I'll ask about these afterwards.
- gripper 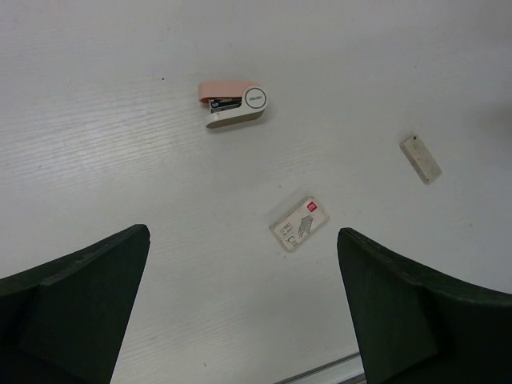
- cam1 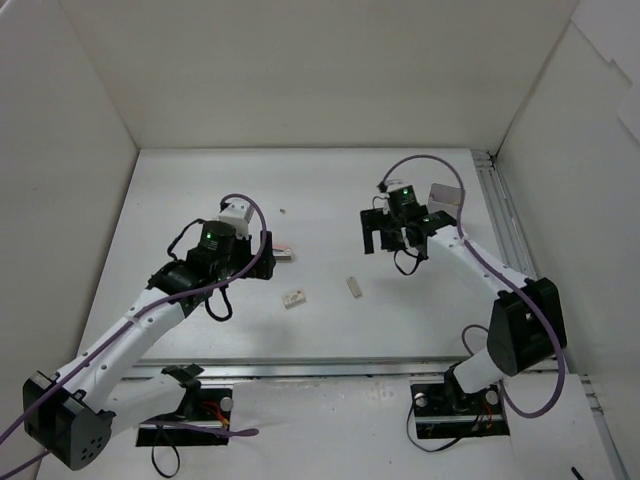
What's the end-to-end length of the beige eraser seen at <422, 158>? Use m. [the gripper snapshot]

0.058 m

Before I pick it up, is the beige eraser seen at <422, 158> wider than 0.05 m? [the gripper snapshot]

no

